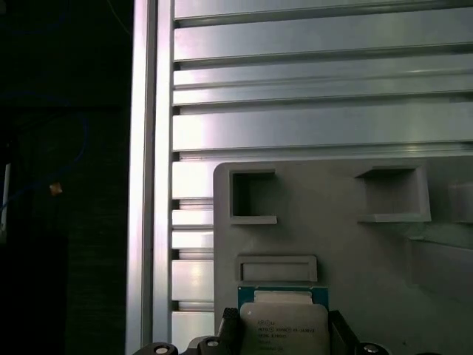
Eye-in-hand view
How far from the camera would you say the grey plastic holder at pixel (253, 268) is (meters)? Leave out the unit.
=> 0.208
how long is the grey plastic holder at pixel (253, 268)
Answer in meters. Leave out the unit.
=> 0.056
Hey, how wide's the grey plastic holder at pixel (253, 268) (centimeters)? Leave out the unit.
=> 1.7
